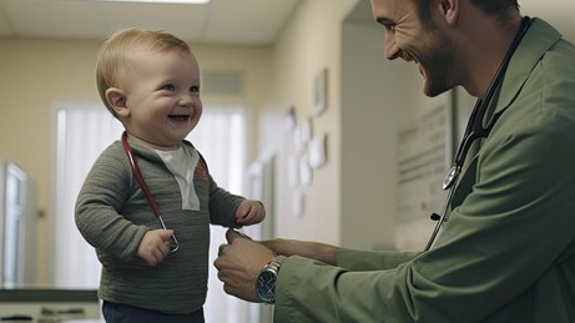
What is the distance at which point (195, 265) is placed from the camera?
4.56ft

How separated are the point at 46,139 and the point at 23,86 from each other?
0.39 metres

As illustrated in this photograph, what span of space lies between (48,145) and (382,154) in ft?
9.64

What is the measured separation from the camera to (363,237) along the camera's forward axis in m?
4.20

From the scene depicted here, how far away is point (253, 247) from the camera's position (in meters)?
1.37

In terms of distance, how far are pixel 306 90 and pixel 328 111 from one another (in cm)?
65

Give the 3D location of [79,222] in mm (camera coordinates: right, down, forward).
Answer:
(-296, 87, 1324)

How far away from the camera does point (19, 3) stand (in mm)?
5423

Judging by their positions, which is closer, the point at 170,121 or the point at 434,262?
the point at 434,262

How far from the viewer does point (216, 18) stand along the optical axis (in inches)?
226

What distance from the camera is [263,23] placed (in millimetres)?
5881

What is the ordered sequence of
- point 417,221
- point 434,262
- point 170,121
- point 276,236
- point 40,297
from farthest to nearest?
point 276,236 > point 417,221 > point 40,297 > point 170,121 > point 434,262

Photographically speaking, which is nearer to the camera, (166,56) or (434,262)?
(434,262)

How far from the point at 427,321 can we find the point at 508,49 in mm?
429

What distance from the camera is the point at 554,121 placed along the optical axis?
43.8 inches

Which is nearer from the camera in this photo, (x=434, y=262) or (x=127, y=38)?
(x=434, y=262)

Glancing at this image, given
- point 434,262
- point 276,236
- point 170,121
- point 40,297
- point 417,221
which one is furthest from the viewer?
point 276,236

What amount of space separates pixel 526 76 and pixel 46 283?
5469mm

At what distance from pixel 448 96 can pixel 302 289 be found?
189cm

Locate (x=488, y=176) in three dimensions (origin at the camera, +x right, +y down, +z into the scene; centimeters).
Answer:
(25, 2, 116)

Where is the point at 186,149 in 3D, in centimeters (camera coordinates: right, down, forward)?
(-16, -2, 146)

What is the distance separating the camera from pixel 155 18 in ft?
18.7

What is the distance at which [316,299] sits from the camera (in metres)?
1.26
